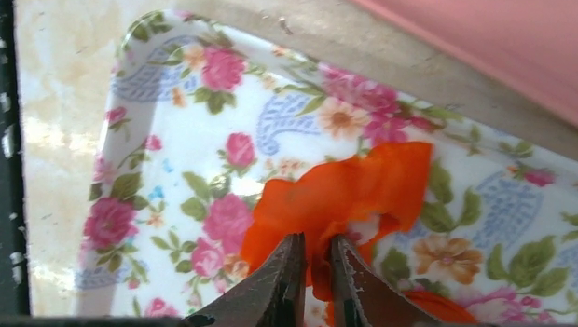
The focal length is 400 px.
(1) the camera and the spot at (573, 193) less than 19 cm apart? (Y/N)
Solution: Y
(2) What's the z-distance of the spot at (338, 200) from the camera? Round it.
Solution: 14 cm
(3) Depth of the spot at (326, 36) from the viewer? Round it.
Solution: 14 cm
